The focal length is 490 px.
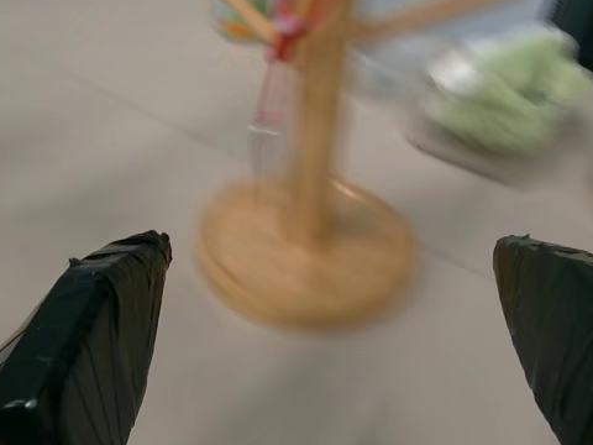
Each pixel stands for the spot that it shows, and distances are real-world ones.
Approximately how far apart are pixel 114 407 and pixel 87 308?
1.6 cm

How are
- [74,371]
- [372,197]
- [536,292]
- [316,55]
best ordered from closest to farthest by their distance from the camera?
[74,371] < [536,292] < [316,55] < [372,197]

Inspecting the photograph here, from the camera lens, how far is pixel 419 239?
312 millimetres

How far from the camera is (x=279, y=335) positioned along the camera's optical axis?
0.794 feet

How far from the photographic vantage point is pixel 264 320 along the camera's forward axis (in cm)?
24.9

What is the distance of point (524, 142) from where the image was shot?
14.94 inches

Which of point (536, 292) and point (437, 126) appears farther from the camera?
point (437, 126)

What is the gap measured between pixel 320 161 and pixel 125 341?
0.170 m

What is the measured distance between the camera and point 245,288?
257 millimetres

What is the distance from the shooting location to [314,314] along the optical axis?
0.244 metres

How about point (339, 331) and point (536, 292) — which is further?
point (339, 331)

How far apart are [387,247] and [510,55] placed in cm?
18.6

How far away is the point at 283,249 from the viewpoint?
27.8cm

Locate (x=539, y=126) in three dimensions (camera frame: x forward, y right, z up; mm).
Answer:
(370, 183, 72)

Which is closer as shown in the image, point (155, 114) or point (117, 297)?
point (117, 297)

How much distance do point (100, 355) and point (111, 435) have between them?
1.3 centimetres

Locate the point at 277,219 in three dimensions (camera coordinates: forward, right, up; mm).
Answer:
(295, -12, 2)

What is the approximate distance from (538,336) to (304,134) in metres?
0.157

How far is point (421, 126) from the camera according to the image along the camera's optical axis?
0.432 metres

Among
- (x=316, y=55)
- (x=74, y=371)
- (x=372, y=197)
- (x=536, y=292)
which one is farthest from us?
(x=372, y=197)

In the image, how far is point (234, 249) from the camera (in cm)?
27.4

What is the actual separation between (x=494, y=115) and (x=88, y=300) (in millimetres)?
362

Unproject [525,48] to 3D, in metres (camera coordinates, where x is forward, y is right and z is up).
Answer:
(0.361, 0.170, 0.129)
